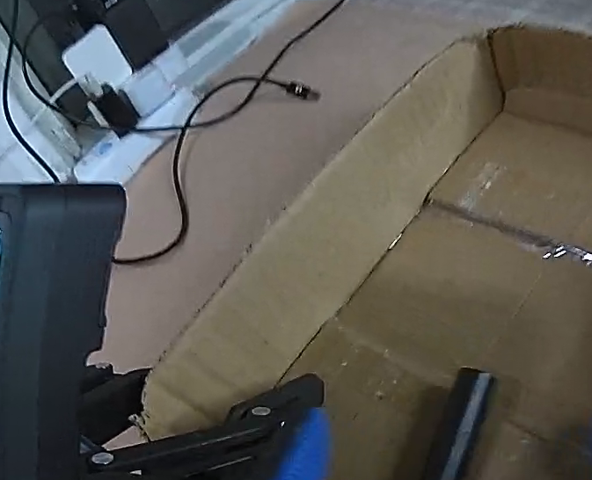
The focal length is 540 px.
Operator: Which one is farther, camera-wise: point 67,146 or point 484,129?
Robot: point 67,146
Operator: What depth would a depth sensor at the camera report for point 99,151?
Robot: 45 centimetres
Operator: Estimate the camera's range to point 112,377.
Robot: 22 centimetres
